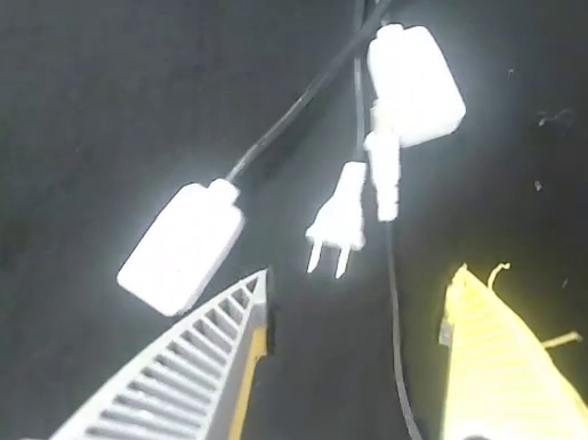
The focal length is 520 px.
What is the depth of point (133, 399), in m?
0.086
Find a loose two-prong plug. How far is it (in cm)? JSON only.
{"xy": [340, 221], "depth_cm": 22.0}
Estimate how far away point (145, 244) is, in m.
0.207
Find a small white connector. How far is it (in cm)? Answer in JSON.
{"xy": [383, 166], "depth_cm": 23.1}
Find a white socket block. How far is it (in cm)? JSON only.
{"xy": [180, 245], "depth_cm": 20.7}
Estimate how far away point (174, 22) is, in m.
0.249
